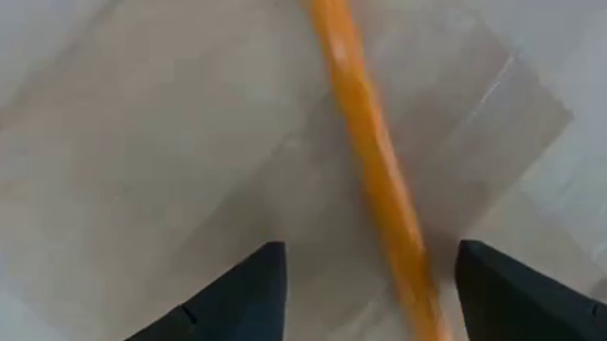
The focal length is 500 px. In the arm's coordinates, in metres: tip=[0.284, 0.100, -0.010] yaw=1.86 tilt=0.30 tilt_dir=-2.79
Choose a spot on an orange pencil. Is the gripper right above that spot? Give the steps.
Orange pencil: at (362, 125)
Going straight down, the gripper lands at: (385, 269)
Error right in the picture ≈ -0.005 m
Error up in the picture ≈ 0.032 m
Picture right, in the arm's axes = (cos(yaw), sin(yaw)) = (cos(1.86), sin(1.86)) = (-0.285, 0.958)
Picture up, in the arm's axes = (-sin(yaw), cos(yaw)) = (-0.958, -0.285)
Move = error right · picture right + error up · picture up = -0.005 · (-0.285, 0.958) + 0.032 · (-0.958, -0.285) = (-0.029, -0.014) m
New position = tip + move = (0.284, 0.100) + (-0.029, -0.014) = (0.255, 0.086) m
Distance to move = √((-0.029)² + (-0.014)²) = 0.032 m
Lined up (within 0.02 m)? 0.032 ≥ 0.02, so no
